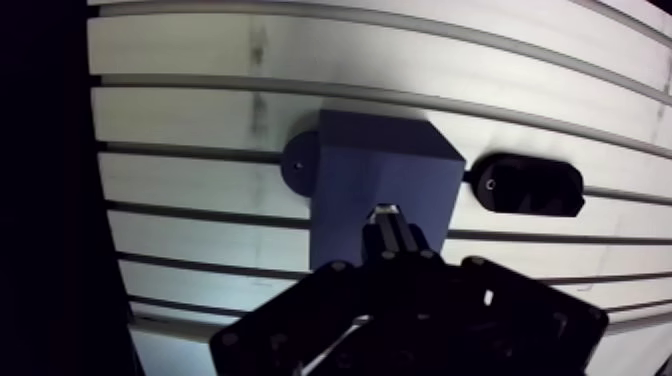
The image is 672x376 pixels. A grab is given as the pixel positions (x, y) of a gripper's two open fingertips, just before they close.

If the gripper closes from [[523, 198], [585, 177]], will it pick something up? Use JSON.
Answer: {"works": false, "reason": "finger_hits_object"}

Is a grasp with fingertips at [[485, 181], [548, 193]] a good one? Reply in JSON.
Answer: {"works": false, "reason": "too_narrow"}

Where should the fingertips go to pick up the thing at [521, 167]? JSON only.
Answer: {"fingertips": [[519, 230], [545, 142]]}

